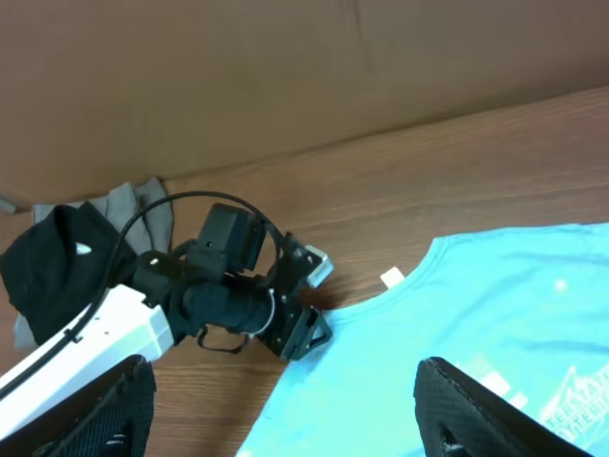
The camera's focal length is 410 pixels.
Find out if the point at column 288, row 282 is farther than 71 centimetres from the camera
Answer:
no
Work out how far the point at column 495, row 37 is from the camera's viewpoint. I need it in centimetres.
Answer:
54.7 centimetres
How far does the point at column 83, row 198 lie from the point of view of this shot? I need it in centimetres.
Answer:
89.6 centimetres
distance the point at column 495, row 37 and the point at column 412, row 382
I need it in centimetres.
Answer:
45.6 centimetres
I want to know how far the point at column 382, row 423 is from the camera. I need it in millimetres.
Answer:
502 millimetres
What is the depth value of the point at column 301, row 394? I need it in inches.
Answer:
21.6 inches
